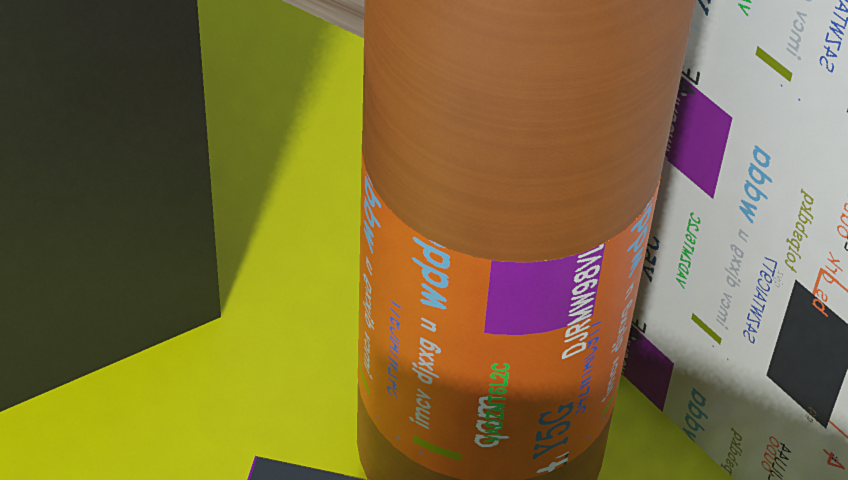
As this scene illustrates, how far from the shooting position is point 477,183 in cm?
51.0

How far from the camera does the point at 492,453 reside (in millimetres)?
609

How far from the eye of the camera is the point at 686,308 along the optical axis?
2.104 feet

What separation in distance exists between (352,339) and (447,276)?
0.546ft

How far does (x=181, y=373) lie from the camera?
0.69m

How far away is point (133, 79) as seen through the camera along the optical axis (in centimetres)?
59.4

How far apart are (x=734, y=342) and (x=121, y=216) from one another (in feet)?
0.68

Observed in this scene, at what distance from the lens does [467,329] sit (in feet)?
1.84

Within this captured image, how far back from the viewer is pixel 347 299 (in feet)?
2.35

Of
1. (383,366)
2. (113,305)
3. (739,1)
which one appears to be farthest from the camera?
(113,305)

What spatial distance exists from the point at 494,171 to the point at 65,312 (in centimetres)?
21.4

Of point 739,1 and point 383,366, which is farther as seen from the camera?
point 383,366

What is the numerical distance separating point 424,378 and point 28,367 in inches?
6.32

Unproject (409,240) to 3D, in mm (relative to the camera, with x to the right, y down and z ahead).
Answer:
(-4, 0, 544)

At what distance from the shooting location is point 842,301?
0.57 m

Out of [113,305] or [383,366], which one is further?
[113,305]

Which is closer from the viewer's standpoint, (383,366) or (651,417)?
(383,366)

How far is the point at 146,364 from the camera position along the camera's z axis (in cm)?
69.5

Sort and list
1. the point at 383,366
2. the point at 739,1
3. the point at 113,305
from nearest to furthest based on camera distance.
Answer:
1. the point at 739,1
2. the point at 383,366
3. the point at 113,305

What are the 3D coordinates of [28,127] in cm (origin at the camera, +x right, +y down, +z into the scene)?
(-12.0, -3.4, 58.5)

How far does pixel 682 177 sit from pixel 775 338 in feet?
0.19

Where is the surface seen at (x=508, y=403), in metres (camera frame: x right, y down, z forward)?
(0.026, 0.050, 0.587)

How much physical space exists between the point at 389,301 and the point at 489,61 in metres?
0.12
